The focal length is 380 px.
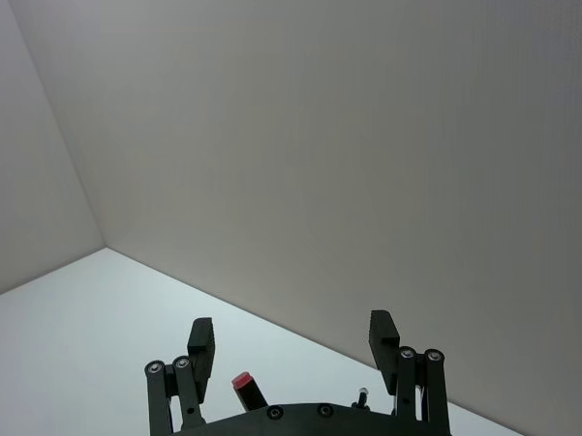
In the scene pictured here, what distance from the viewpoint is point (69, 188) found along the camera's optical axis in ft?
2.65

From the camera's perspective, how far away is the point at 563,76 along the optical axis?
0.23 metres

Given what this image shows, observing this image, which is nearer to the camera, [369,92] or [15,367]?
[369,92]

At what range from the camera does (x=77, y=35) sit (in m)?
0.57

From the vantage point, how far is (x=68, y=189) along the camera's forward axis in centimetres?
80.6

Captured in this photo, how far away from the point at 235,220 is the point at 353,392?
0.824 feet

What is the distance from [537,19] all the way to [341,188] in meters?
0.20

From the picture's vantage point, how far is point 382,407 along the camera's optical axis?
394 mm

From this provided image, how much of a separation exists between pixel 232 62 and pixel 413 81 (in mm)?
196

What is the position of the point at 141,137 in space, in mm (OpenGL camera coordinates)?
(-228, 123, -574)

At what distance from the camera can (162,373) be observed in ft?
0.47

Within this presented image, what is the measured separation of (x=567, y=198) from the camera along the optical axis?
251 millimetres

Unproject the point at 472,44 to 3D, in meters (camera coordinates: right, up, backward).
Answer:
(0.119, 0.114, -0.251)

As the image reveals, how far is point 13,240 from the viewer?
0.74 metres

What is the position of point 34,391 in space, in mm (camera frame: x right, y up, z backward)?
(-347, -234, -505)

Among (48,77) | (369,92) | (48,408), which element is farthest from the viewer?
(48,77)

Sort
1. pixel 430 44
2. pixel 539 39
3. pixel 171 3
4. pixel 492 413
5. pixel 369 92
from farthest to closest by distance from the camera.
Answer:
pixel 171 3
pixel 492 413
pixel 369 92
pixel 430 44
pixel 539 39

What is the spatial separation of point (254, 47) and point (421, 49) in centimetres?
16.8

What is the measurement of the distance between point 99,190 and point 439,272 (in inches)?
27.35

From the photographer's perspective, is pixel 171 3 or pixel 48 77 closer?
pixel 171 3

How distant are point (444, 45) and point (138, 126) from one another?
0.45 metres

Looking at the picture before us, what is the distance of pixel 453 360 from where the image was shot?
0.37 m

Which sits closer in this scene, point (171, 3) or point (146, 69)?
point (171, 3)
